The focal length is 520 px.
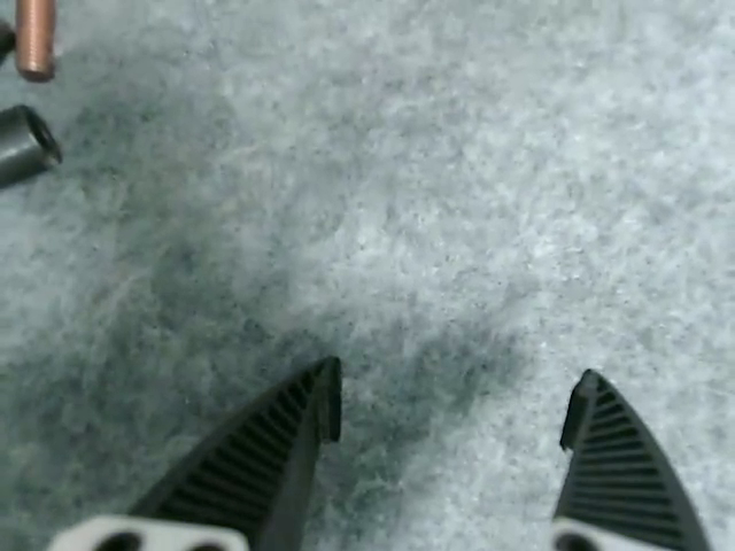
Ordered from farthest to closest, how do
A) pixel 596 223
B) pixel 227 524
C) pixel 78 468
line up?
pixel 596 223 → pixel 78 468 → pixel 227 524

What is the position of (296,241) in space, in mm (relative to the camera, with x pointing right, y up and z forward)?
(-24, 10, 146)

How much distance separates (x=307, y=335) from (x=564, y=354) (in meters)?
0.070

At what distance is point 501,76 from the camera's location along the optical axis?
16.2 centimetres

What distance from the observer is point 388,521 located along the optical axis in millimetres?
129

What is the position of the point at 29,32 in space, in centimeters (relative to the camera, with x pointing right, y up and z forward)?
(-10.5, 7.3, 15.4)

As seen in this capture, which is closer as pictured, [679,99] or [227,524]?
[227,524]

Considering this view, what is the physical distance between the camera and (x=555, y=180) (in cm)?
15.4

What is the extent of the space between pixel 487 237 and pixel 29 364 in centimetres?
12.7

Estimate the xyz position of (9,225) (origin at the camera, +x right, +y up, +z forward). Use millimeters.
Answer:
(-103, 14, 144)

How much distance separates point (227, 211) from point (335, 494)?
81mm

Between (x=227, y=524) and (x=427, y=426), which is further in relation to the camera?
(x=427, y=426)

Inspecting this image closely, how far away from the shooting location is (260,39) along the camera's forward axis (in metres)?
0.164

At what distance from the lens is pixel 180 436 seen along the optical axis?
131 millimetres

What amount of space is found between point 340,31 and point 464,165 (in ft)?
0.198

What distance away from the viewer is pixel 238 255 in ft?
0.472

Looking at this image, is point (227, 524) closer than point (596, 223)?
Yes

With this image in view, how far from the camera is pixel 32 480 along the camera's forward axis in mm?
128

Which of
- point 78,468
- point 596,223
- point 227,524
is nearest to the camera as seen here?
point 227,524

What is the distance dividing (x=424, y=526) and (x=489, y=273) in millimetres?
68

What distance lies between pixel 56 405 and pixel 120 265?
39mm

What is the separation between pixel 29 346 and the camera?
0.446 feet

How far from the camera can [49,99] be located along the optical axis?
155 millimetres
